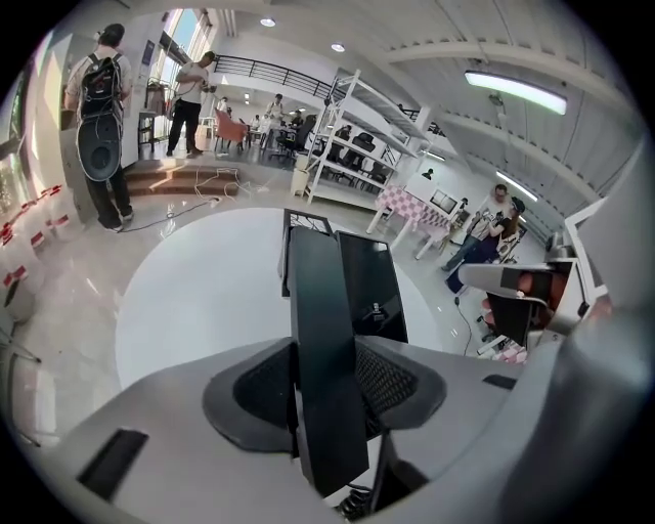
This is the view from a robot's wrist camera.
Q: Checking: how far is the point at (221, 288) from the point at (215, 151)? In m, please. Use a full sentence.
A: The 3D distance between the point at (221, 288) and the point at (215, 151) comes to 3.460 m.
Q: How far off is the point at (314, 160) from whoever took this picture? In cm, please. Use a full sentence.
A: The z-distance from the camera to the point at (314, 160) is 225.8 cm.
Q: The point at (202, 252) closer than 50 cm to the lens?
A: Yes.
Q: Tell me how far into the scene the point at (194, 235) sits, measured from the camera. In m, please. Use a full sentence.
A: The distance between the lens and the point at (194, 235) is 0.215 m.
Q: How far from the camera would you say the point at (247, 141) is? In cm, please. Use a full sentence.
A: The point at (247, 141) has a depth from the camera of 326.5 cm.
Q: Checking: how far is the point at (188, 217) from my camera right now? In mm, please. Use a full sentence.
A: Relative to the camera, the point at (188, 217) sits at a depth of 1140 mm.
